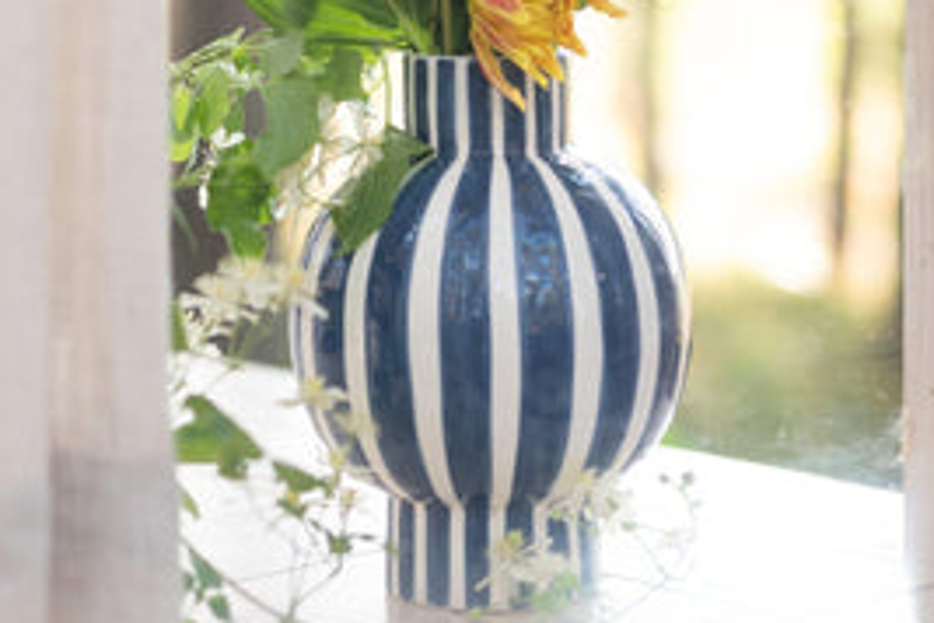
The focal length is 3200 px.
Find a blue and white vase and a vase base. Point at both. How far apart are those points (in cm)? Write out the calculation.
Blue and white vase: pixel (494, 337), depth: about 137.5 cm
Vase base: pixel (484, 554), depth: about 140.8 cm
Difference in the image plane: about 10.0 cm
Depth difference = 140.8 - 137.5 = 3.3 cm
Distance = sqrt(difference in the image plane^2 + depth difference^2) = sqrt(10.0^2 + 3.3^2) = 10.5 cm
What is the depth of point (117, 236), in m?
1.198
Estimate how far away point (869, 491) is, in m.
1.566
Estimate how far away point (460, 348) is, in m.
1.376
